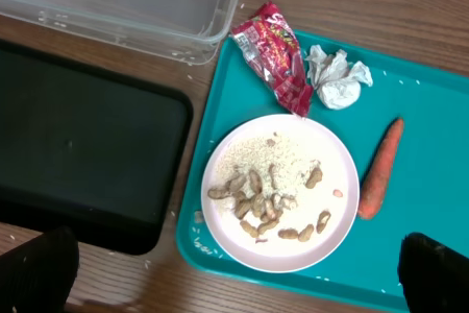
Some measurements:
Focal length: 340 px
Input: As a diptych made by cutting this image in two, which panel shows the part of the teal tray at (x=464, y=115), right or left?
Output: right
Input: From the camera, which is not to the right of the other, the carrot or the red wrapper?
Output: the red wrapper
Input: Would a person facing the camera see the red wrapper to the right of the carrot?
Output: yes
